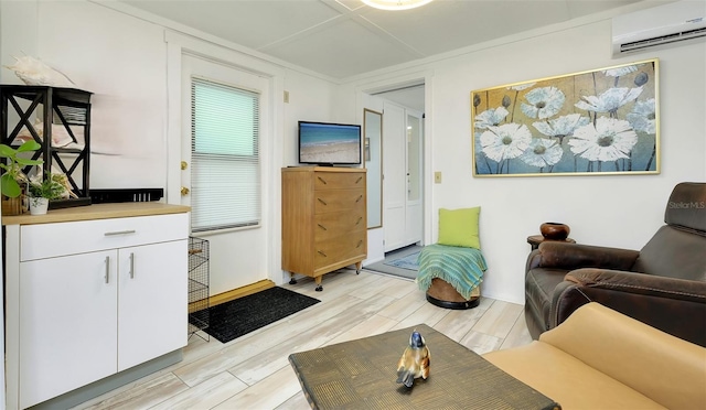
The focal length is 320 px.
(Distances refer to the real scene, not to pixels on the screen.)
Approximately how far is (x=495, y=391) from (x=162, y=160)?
2693 millimetres

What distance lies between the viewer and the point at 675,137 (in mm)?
2188

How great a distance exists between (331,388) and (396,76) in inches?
131

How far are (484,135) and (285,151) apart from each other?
6.67 feet

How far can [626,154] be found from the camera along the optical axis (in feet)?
7.66

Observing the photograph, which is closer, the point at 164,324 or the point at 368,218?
the point at 164,324

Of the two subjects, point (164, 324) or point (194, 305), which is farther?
point (194, 305)

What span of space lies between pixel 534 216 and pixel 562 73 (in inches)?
47.1

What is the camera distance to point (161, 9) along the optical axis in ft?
7.77

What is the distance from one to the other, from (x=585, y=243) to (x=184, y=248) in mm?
2931

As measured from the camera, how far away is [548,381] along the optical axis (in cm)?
105

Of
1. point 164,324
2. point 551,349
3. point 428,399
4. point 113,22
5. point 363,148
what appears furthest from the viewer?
point 363,148

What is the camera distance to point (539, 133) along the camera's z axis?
267 cm

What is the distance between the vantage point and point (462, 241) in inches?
116

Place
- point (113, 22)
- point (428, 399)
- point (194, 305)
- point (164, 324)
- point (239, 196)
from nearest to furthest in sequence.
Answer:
point (428, 399)
point (164, 324)
point (113, 22)
point (194, 305)
point (239, 196)

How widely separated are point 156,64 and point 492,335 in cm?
326

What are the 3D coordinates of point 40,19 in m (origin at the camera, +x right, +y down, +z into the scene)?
(-1.95, -1.16, 1.98)

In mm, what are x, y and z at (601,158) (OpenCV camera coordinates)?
(1902, -358, 2428)

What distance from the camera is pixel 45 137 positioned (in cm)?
169

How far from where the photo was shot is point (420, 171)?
5379 millimetres

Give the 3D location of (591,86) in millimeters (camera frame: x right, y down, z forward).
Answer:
(1844, -916, 2451)

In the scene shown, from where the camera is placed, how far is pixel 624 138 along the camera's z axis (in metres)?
2.33

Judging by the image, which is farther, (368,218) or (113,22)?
(368,218)
